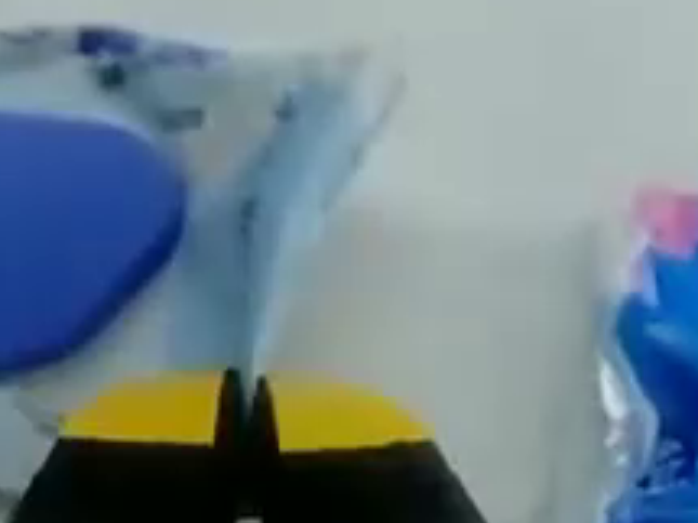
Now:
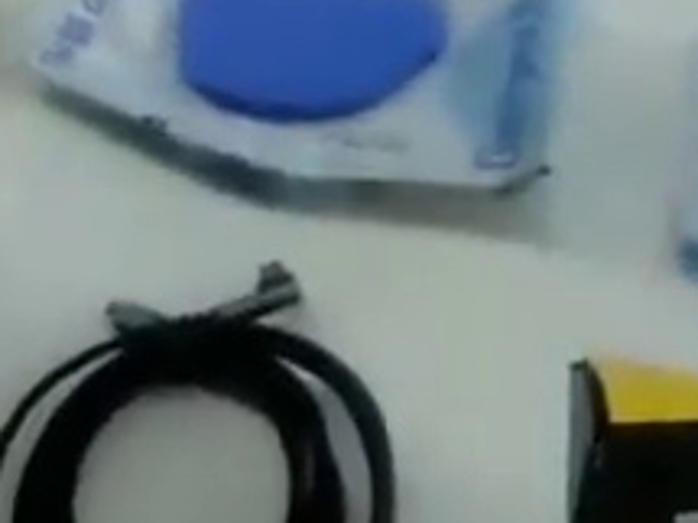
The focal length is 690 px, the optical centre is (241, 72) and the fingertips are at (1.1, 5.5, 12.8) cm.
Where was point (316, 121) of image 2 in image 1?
[12, 379]
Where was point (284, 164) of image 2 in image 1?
out of view
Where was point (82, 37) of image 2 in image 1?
out of view
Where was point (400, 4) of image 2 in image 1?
[120, 157]
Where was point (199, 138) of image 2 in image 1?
out of view
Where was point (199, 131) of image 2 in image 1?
out of view
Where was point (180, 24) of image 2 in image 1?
out of view
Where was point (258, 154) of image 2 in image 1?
out of view
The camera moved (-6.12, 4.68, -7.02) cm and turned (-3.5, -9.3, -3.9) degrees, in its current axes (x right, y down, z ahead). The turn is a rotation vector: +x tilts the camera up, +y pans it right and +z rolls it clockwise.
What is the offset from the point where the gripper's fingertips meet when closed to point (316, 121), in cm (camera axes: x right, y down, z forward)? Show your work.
Same point in image 1: (12, 379)
Lens distortion: too large to triangulate
Estimated depth ≈ 23.2 cm
Right of the camera = (x − centre x) × depth ÷ focal length = (316 − 241) × 23.2 ÷ 690 = 2.5 cm
Down from the camera = (y − centre y) × depth ÷ focal length = (121 − 72) × 23.2 ÷ 690 = 1.6 cm
From the fingertips = (right, down, depth) − fingertips = (2.5, 1.6, 23.2) − (1.1, 5.5, 12.8) = (1.4, -3.9, 10.4) cm
Is that point where the fingertips would close? no
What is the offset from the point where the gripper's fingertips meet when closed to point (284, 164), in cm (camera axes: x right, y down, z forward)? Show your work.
Same point in image 1: out of view, so can't triangulate
Estimated depth ≈ 21.7 cm
Right of the camera = (x − centre x) × depth ÷ focal length = (284 − 241) × 21.7 ÷ 690 = 1.4 cm
Down from the camera = (y − centre y) × depth ÷ focal length = (164 − 72) × 21.7 ÷ 690 = 2.9 cm
From the fingertips = (right, down, depth) − fingertips = (1.4, 2.9, 21.7) − (1.1, 5.5, 12.8) = (0.3, -2.6, 8.9) cm
Is that point where the fingertips would close? no
